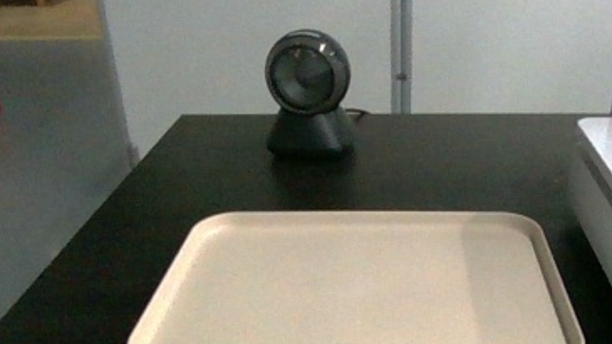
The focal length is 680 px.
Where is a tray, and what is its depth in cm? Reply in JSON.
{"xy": [404, 296], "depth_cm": 50.9}
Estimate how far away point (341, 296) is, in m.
0.511
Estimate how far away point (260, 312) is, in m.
0.492
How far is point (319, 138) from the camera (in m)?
0.738
